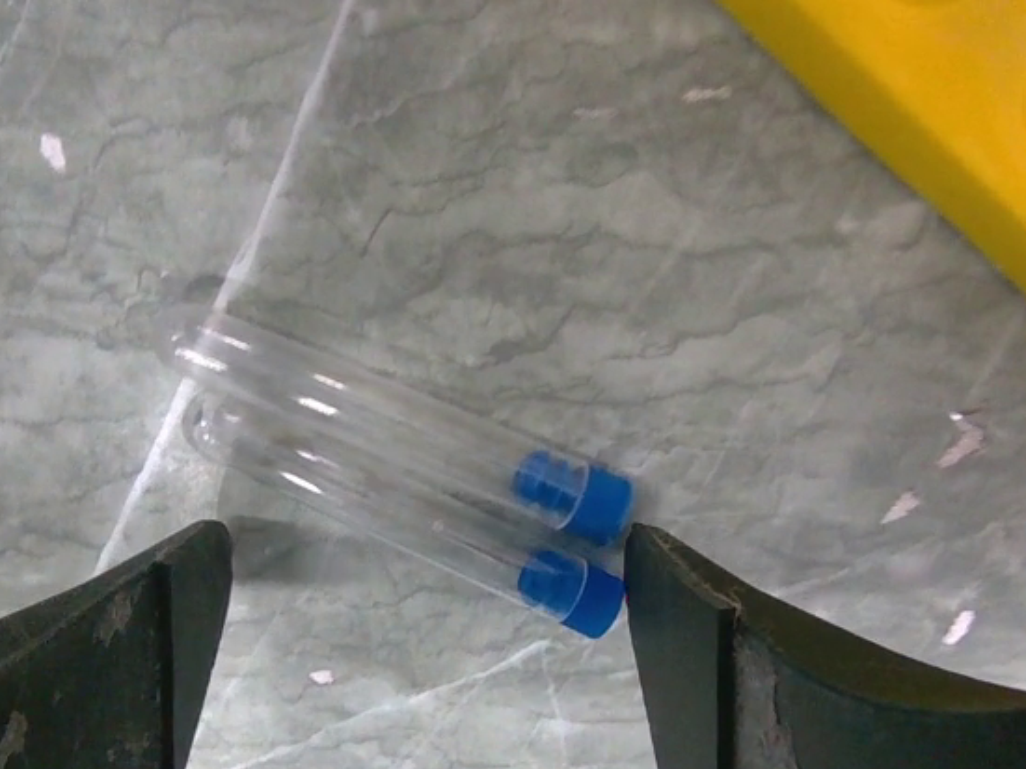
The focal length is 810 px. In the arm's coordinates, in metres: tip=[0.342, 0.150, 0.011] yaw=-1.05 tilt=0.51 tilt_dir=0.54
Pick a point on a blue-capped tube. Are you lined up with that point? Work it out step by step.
Blue-capped tube: pixel (302, 464)
Spot straight below the gripper: (427, 532)
Gap right in the image ≈ -0.023 m
Gap up in the image ≈ 0.014 m
Image right, in the arm's axes = (cos(yaw), sin(yaw)) = (cos(-1.05), sin(-1.05)) = (0.498, -0.867)
Image up, in the arm's axes = (-sin(yaw), cos(yaw)) = (0.867, 0.498)
Move = gap right × image right + gap up × image up = -0.023 × (0.498, -0.867) + 0.014 × (0.867, 0.498) = (0.001, 0.027) m
New position = tip + move = (0.342, 0.150) + (0.001, 0.027) = (0.343, 0.177) m
Distance to move = √(0.001² + 0.027²) = 0.027 m
Lined up (within 0.02 m)? 0.027 ≥ 0.02, so no
